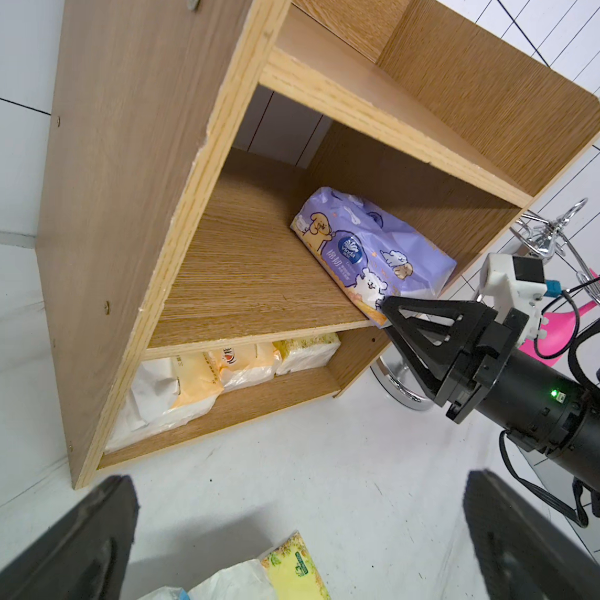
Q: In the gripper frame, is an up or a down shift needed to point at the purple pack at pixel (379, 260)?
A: Down
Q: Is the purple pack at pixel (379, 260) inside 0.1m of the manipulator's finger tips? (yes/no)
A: No
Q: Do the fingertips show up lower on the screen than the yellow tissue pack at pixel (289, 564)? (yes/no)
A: No
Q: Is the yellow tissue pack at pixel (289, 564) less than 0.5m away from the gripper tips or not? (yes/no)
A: Yes
